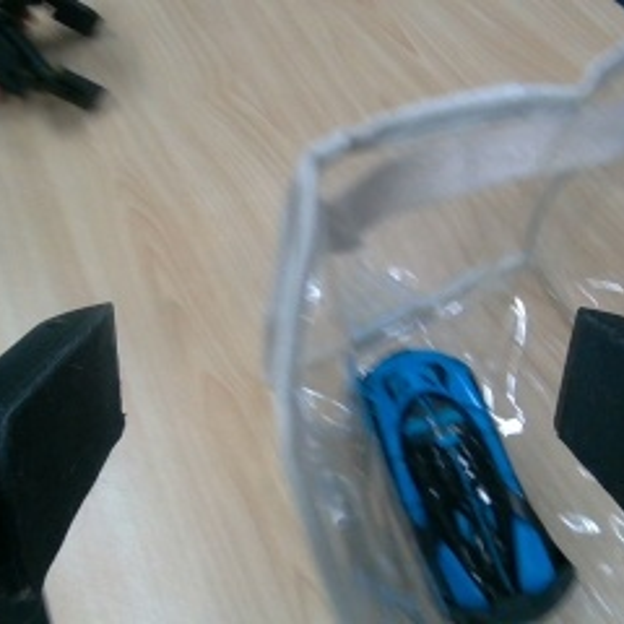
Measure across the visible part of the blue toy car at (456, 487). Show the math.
Physical size ≈ 6.1 cm
Endpoints: (406, 513), (508, 461)
Size in pixels = √((508 − 406)² + (513 − 461)²) = 114 px
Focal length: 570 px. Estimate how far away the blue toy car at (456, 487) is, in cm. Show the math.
Distance from the camera = focal length × physical size / size in pixels = 570 × 6.1 / 114 = 30.5 cm
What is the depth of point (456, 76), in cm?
48.0
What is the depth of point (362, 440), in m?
0.334
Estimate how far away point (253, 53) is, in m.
0.501
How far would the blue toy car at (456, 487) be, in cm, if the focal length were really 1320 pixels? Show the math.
Distance from the camera = focal length × physical size / size in pixels = 1320 × 6.1 / 114 = 70.6 cm
